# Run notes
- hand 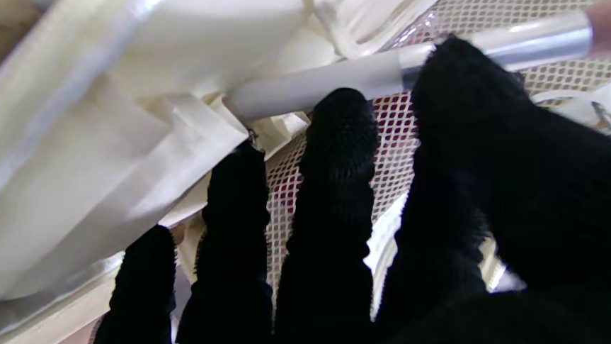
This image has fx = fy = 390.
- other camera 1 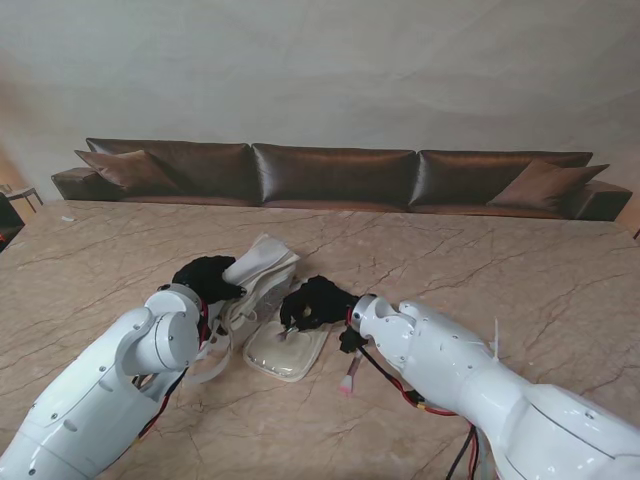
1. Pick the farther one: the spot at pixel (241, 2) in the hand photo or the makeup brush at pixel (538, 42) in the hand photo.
Depth comparison of the spot at pixel (241, 2) in the hand photo and the makeup brush at pixel (538, 42) in the hand photo: the farther is the makeup brush at pixel (538, 42) in the hand photo.
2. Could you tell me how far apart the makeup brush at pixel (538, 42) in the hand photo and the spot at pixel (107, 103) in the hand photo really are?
Between the makeup brush at pixel (538, 42) in the hand photo and the spot at pixel (107, 103) in the hand photo, the distance is 4.5 inches.
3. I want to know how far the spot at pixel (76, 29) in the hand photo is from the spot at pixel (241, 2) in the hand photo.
In the real scene, the spot at pixel (76, 29) in the hand photo and the spot at pixel (241, 2) in the hand photo are separated by 1.2 inches, point to point.
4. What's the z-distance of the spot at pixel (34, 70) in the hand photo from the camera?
The distance between the lens and the spot at pixel (34, 70) in the hand photo is 2.2 inches.
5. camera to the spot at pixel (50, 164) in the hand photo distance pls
The depth of the spot at pixel (50, 164) in the hand photo is 2.8 inches.
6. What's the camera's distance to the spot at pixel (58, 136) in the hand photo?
The depth of the spot at pixel (58, 136) in the hand photo is 2.7 inches.
